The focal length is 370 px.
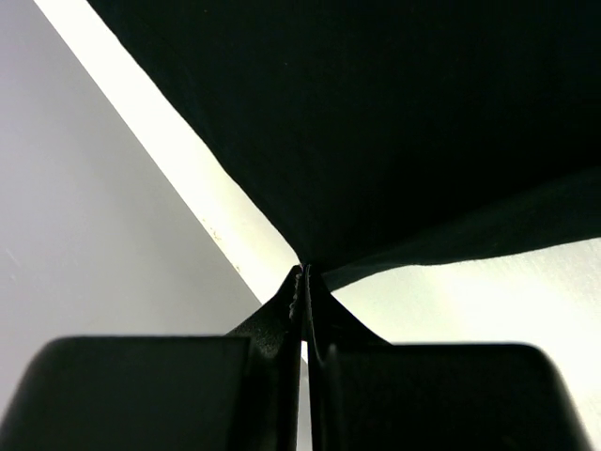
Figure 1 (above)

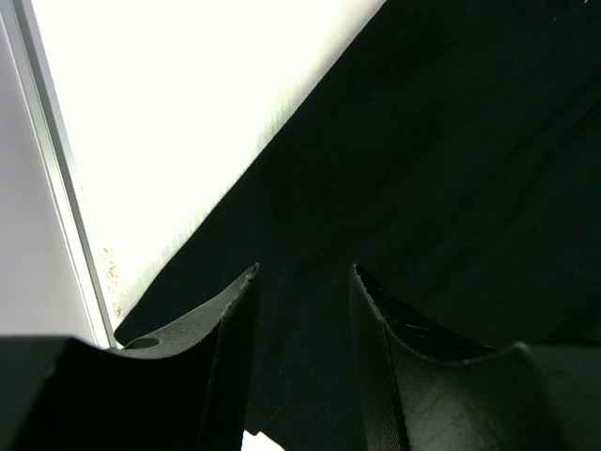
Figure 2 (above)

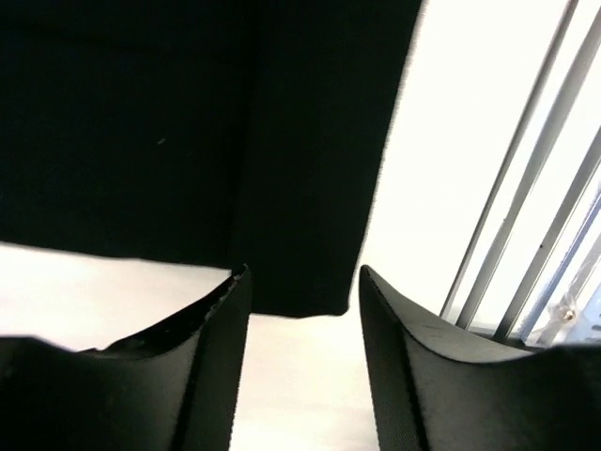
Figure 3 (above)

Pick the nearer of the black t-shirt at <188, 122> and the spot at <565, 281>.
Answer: the black t-shirt at <188, 122>
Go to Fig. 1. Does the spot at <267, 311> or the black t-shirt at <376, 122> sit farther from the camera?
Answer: the black t-shirt at <376, 122>
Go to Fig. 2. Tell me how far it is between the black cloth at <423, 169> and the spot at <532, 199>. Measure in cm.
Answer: 6.3 cm
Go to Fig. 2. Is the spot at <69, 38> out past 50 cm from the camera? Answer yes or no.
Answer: no
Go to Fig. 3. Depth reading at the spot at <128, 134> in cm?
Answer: 18.5 cm
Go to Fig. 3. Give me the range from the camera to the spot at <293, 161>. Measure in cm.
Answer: 19.3 cm
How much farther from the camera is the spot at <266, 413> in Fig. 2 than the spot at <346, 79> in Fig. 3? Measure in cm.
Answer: 8.3 cm
